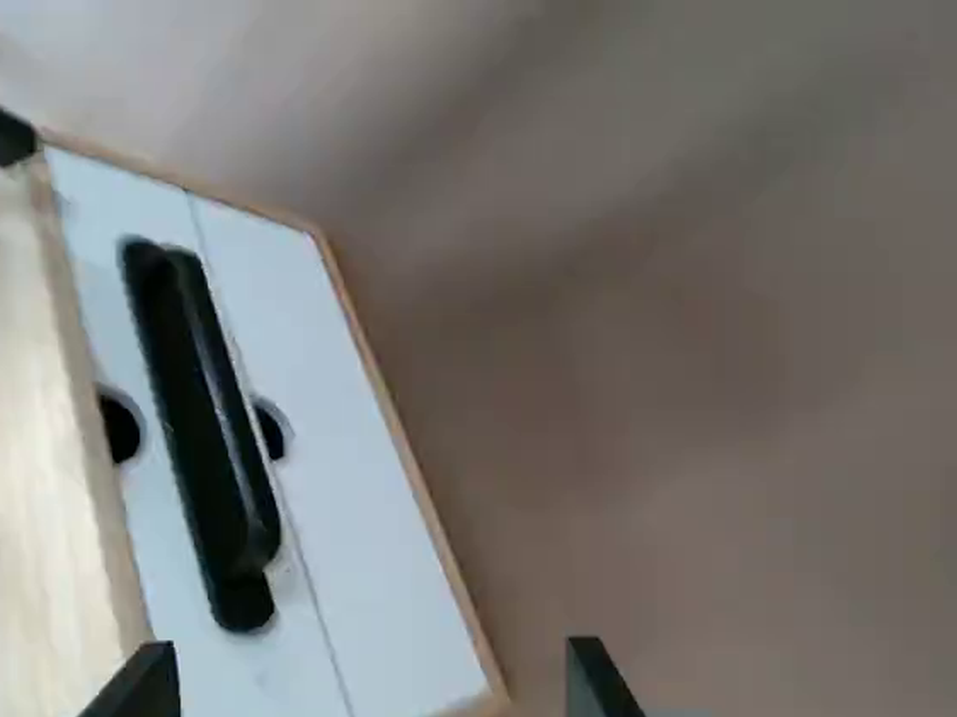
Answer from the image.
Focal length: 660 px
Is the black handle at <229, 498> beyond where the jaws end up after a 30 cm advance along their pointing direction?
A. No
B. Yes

A

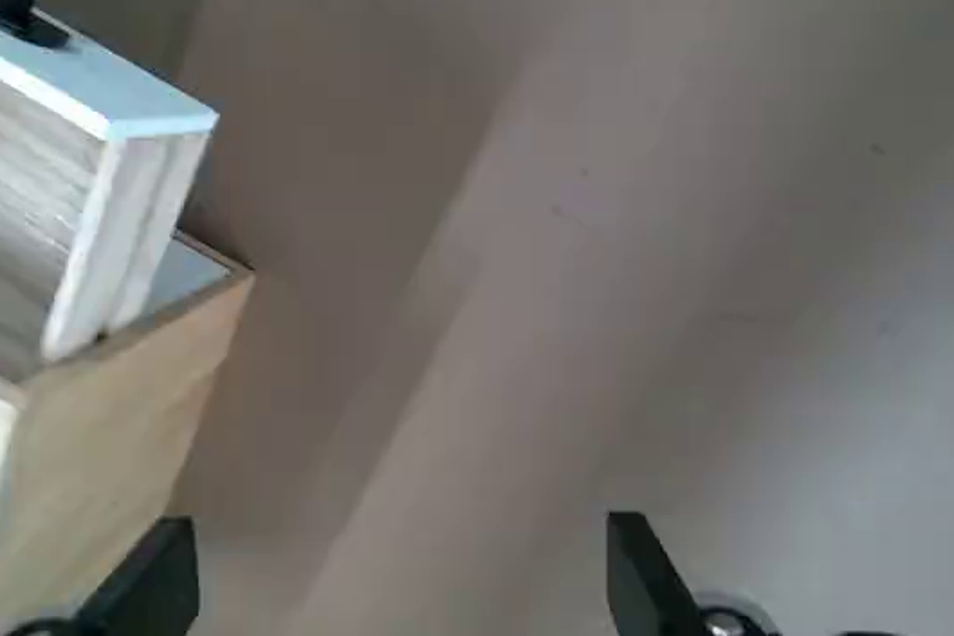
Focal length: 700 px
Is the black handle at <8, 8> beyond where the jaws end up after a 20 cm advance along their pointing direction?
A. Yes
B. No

B

